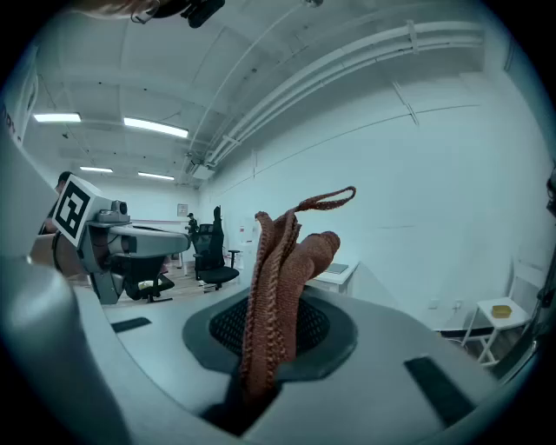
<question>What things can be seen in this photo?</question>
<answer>In view are a brown knitted item, a dark mesh-like holder, a pale table, a black office chair, a white chair, a black and white marker and ceiling lights.</answer>
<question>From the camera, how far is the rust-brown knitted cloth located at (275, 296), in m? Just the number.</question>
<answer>0.07</answer>
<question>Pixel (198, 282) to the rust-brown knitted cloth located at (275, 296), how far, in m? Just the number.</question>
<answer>3.05</answer>
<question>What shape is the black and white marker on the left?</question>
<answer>The black and white marker on the left is square.</answer>
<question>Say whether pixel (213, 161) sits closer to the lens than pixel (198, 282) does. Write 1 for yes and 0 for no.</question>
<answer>0</answer>
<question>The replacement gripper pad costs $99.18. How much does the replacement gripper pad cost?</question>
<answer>The replacement gripper pad costs $99.18.</answer>
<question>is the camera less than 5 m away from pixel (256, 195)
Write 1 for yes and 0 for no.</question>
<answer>1</answer>
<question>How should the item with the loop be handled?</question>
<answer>Grip it gently, avoid snagging the loop.</answer>
